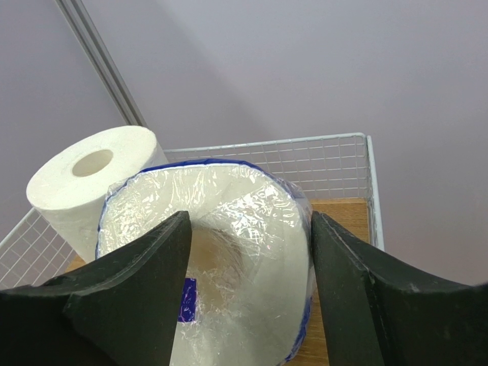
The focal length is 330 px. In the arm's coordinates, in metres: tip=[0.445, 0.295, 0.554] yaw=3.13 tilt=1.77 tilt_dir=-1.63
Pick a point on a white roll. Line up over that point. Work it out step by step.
White roll: pixel (68, 186)
Spot straight below the gripper: (249, 219)
Offset right in the image ≈ -0.146 m
Offset up in the image ≈ 0.085 m
Image right, in the arm's axes = (cos(yaw), sin(yaw)) = (cos(3.13), sin(3.13)) = (-1.000, 0.012)
Image up, in the arm's axes = (-sin(yaw), cos(yaw)) = (-0.012, -1.000)
Move = offset right · image right + offset up · image up = -0.146 · (-1.000, 0.012) + 0.085 · (-0.012, -1.000) = (0.145, -0.087) m
Goal = tip + move = (0.445, 0.295) + (0.145, -0.087) = (0.590, 0.208) m
Length of the move = √(0.145² + (-0.087)²) = 0.169 m
Lined up before the move (within 0.02 m)? 0.169 ≥ 0.02, so no
